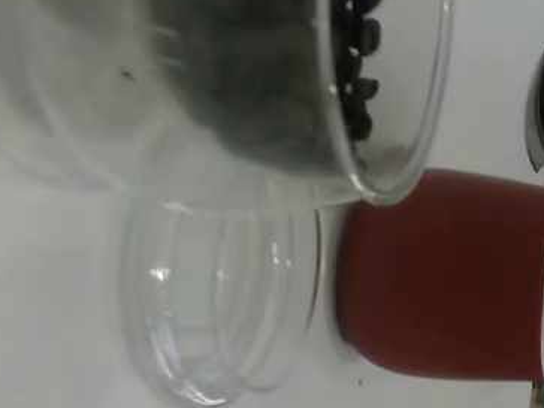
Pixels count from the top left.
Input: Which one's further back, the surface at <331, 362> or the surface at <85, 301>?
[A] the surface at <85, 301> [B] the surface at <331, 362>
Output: [B] the surface at <331, 362>
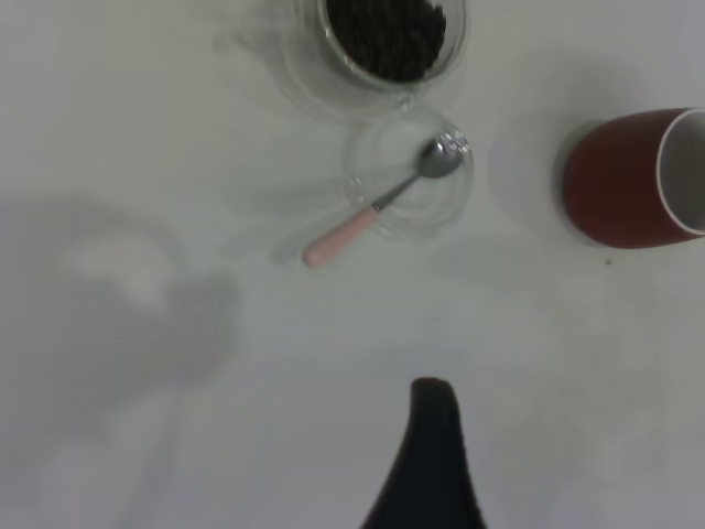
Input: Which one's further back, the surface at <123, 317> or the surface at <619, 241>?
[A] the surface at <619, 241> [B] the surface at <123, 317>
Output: [A] the surface at <619, 241>
